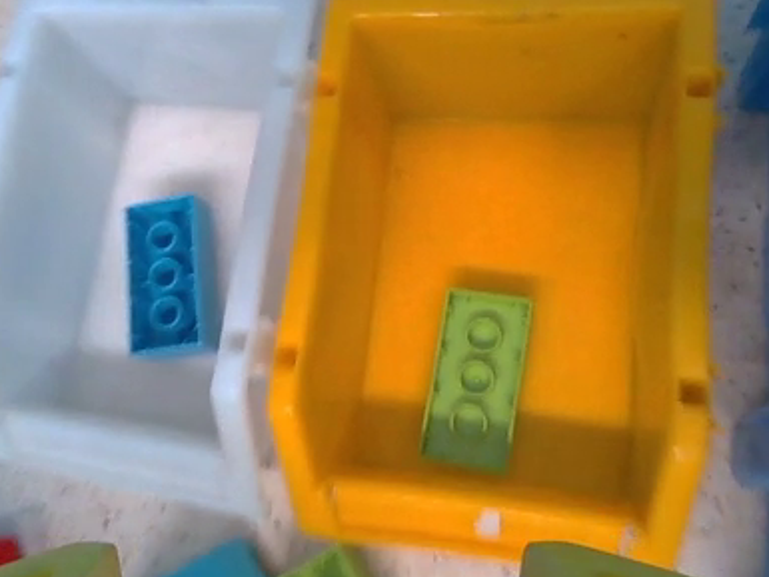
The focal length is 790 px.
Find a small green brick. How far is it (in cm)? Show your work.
Pixel: (468, 432)
Edge pixels: (462, 465), (489, 293)
Size in the image = √((489 - 462)² + (465 - 293)²) = 174 px
True size ≈ 6.4 cm
Depth = focal length · true size / size in the image = 790 · 6.4 / 174 = 29.1 cm
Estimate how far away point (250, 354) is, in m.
0.240
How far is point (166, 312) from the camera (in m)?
0.316
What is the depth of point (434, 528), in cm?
25.5
